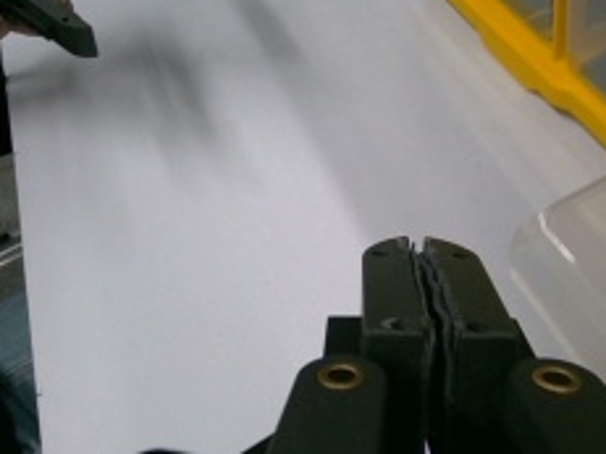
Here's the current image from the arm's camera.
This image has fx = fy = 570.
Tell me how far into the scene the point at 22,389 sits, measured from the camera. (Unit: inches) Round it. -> About 17 in.
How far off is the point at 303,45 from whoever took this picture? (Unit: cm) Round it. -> Looks like 40 cm.
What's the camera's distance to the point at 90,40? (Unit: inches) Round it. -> 12 in from the camera.
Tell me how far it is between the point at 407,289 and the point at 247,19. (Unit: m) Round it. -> Roughly 0.39 m.
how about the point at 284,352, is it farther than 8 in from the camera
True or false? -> true
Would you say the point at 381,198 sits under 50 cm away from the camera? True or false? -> true
